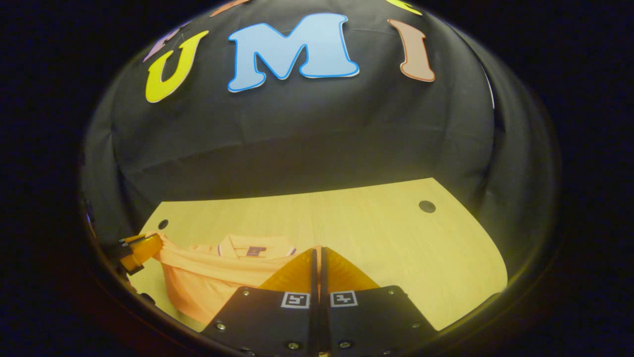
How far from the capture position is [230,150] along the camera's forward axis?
0.390 meters

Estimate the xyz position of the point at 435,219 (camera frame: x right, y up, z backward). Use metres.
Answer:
(0.308, -0.110, -0.318)

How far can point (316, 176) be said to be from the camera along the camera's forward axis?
0.460m

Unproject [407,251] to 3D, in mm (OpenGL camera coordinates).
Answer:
(186, -162, -261)

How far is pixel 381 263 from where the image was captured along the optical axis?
0.819 ft

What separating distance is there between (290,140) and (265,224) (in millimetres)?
250

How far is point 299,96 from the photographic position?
33.8 centimetres

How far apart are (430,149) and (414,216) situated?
27.5 cm

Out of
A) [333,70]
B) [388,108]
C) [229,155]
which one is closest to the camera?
[333,70]

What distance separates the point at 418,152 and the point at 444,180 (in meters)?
0.182

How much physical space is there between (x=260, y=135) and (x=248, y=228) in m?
0.270

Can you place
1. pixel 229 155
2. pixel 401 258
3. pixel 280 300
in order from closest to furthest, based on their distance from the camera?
pixel 280 300, pixel 401 258, pixel 229 155

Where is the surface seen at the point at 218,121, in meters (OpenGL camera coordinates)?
(-0.271, 0.191, -0.340)

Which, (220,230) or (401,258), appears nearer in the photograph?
(401,258)

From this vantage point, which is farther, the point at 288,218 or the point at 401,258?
the point at 288,218

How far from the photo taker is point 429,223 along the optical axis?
0.314 meters

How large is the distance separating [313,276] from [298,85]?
418mm

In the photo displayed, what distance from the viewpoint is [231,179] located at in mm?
436

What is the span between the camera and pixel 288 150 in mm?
411

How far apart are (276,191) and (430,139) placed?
21.21 inches

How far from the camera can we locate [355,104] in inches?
14.08

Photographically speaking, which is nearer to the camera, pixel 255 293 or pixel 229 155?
pixel 255 293

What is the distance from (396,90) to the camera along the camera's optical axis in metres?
0.329
